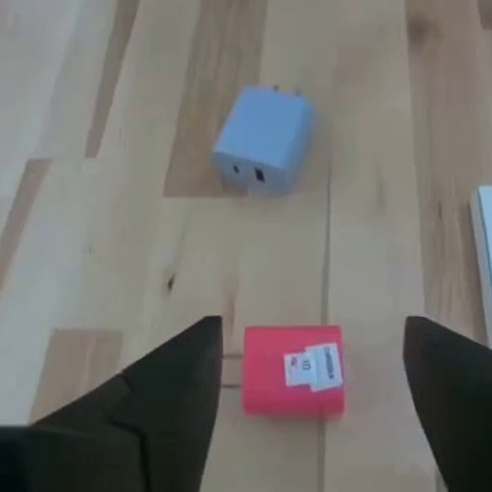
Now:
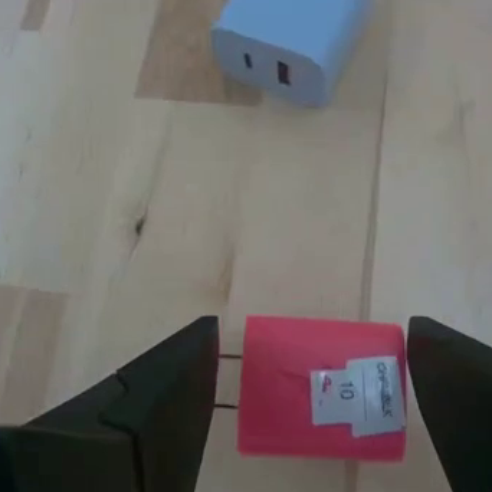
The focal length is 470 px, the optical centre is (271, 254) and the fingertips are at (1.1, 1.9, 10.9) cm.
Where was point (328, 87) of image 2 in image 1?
[289, 181]
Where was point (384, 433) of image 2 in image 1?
[330, 388]
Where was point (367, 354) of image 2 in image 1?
[318, 342]
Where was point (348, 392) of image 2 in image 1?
[307, 365]
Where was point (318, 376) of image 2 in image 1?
[288, 357]
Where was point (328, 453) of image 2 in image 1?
[298, 404]
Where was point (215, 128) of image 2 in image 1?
[217, 214]
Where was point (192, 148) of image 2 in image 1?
[203, 228]
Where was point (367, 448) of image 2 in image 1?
[321, 398]
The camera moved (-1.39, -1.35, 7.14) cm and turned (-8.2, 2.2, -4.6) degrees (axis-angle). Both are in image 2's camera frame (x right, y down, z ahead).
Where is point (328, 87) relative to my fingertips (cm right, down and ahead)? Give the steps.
Match in image 1: (289, 181)
Lens distortion: small
Without the rotation = (289, 181) rotated by (8.2, -2.2, 4.6) degrees = (280, 111)
Disparity in x = 280 - 328 = -48 px
Pixels from centre = 280 - 271 = 9 px
Depth = (focal length · move right - pixels from centre · move ahead) / disparity = (470 · (-1.39) - 9 · 7.14) / (-48) = (-653.3 - 64.26) / (-48) = -717.56 / (-48) = 14.9 cm
Right of the camera = (x - centre x) · depth / focal length = (328 - 271) · 14.9 / 470 = 1.8 cm
Down from the camera = (y - centre y) · depth / focal length = (87 - 254) · 14.9 / 470 = -5.3 cm
From the fingertips = (right, down, depth) - fingertips = (1.8, -5.3, 14.9) - (1.1, 1.9, 10.9) = (0.7, -7.2, 4.0) cm
Would closing now pinch that exact spot? no
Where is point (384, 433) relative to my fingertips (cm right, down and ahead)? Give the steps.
Match in image 1: (330, 388)
Lens distortion: small
Without the rotation = (330, 388) rotated by (8.2, -2.2, 4.6) degrees = (302, 321)
Disparity in y = 321 - 433 = -112 px
Pixels from centre = 321 - 254 = 67 px
Depth = (focal length · move down - pixels from centre · move ahead) / disparity = (470 · (-1.35) - 67 · 7.14) / (-112) = (-634.5 - 478.38) / (-112) = -1112.88 / (-112) = 9.9 cm
Right of the camera = (x - centre x) · depth / focal length = (384 - 271) · 9.9 / 470 = 2.4 cm
Down from the camera = (y - centre y) · depth / focal length = (433 - 254) · 9.9 / 470 = 3.8 cm
From the fingertips = (right, down, depth) - fingertips = (2.4, 3.8, 9.9) - (1.1, 1.9, 10.9) = (1.3, 1.9, -1.0) cm
Would closing now pinch that exact spot? maybe
